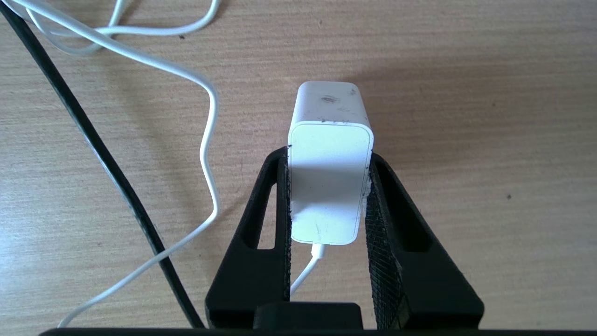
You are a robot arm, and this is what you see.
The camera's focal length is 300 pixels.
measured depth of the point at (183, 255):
6.6in
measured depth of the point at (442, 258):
3.1in
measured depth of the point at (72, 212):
6.3in
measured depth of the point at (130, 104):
6.0in
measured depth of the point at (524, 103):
7.0in
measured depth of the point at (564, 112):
7.2in
